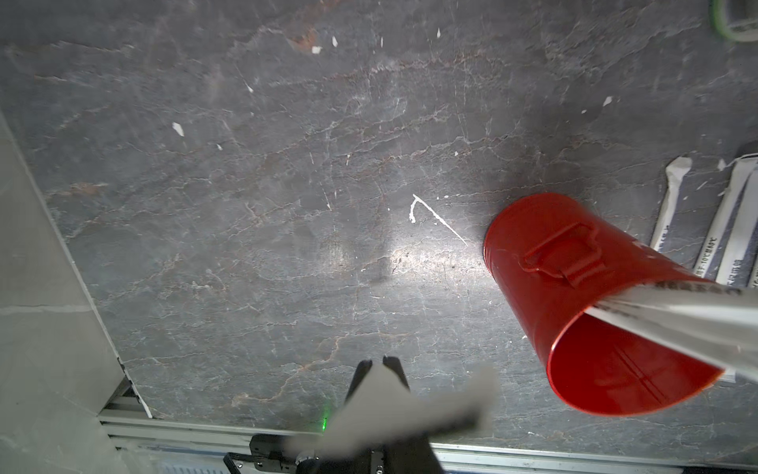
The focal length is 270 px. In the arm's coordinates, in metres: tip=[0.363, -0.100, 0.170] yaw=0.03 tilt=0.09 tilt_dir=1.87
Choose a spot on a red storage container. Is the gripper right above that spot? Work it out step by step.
Red storage container: pixel (559, 259)
Where the gripper would land: (382, 217)
Error right in the image ~ 0.104 m
Error up in the image ~ 0.008 m (measured in the arm's xy plane; from this camera angle, the point appears below the landing spot)
Image right, in the arm's axes = (cos(yaw), sin(yaw)) = (cos(0.03), sin(0.03)) = (1.000, 0.030)
Image up, in the arm's axes = (-sin(yaw), cos(yaw)) = (-0.030, 1.000)
Move = error right * image right + error up * image up = 0.104 * (1.000, 0.030) + 0.008 * (-0.030, 1.000) = (0.104, 0.011) m
New position = tip + move = (0.363, -0.100) + (0.104, 0.011) = (0.467, -0.089) m
Distance to move = sqrt(0.104**2 + 0.011**2) = 0.105 m
Lined up (within 0.02 m)? 0.105 >= 0.02, so no
